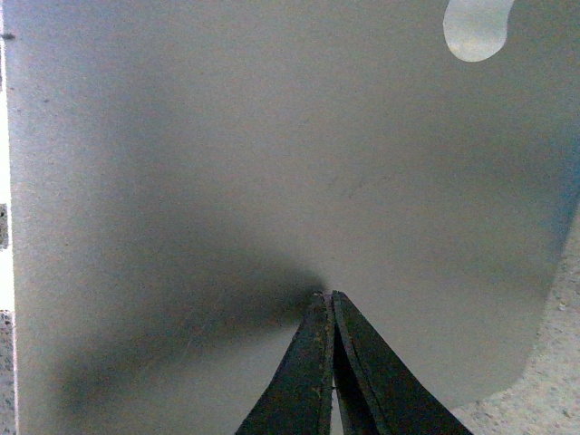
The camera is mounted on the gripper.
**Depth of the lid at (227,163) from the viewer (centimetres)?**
8.4

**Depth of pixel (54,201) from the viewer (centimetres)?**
6.9

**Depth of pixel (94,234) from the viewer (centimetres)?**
7.4

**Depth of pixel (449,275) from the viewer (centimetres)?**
13.1

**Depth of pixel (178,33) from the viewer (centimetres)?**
7.4

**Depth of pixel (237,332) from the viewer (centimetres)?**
9.4

